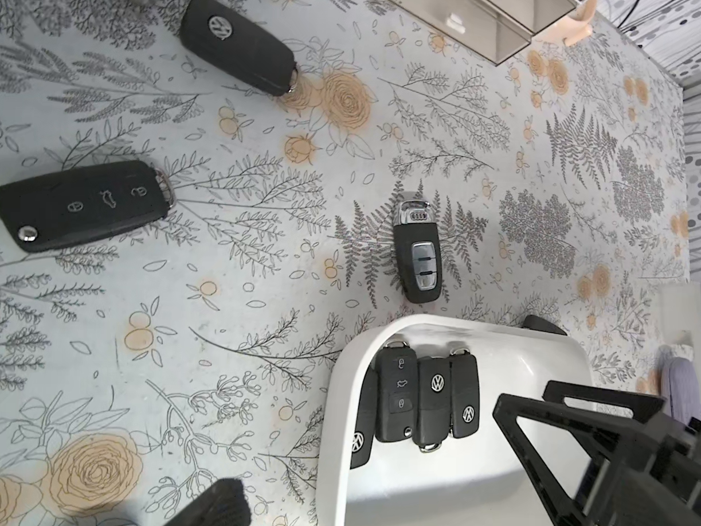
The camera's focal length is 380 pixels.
does the spot at 645,131 sit further than 30cm away from the lens
Options: Yes | No
Answer: Yes
What's the distance to the spot at 140,147 from the camera position?
Options: 25.1cm | 15.4cm
Answer: 25.1cm
The spot at 198,420 — depth?
Options: 24.9cm | 54.2cm
Answer: 24.9cm
Is the spot at 148,63 less than 13cm from the camera?
Options: Yes | No
Answer: No
What is the distance between the camera and the spot at 564,147?
Options: 23.9cm | 43.0cm
Answer: 43.0cm
